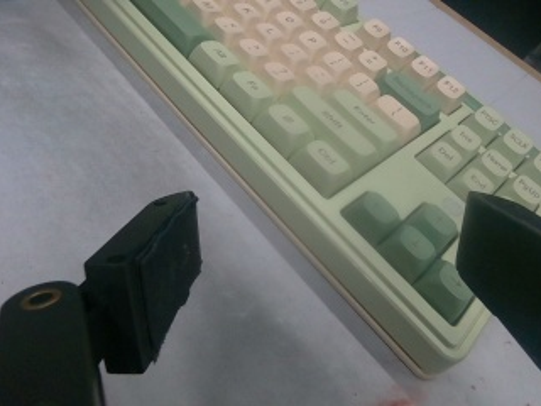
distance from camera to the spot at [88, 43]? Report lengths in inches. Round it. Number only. 8
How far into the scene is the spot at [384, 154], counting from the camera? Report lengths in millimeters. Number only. 162
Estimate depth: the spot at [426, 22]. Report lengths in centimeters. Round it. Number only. 35
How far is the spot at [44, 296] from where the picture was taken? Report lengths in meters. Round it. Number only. 0.07
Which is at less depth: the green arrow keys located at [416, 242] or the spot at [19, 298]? spot at [19, 298]
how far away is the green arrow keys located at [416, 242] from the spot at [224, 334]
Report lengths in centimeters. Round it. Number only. 8
